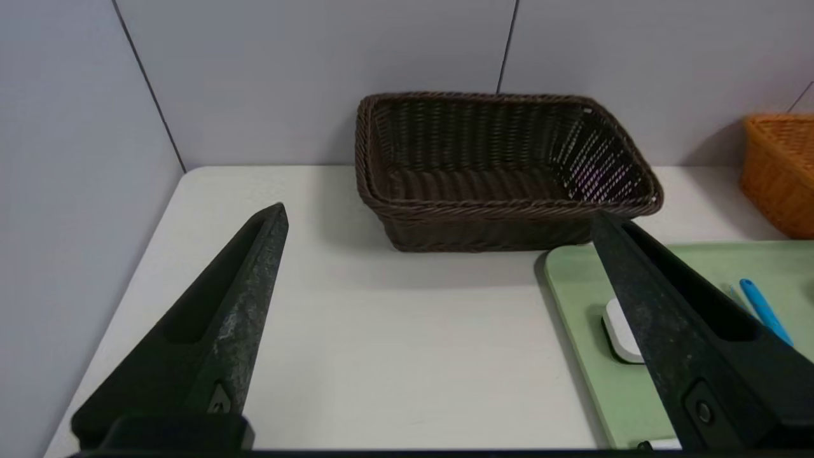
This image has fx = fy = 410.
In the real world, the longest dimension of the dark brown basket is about 292 millimetres.
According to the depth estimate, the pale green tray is 462 millimetres from the camera.
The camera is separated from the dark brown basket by 543 millimetres.
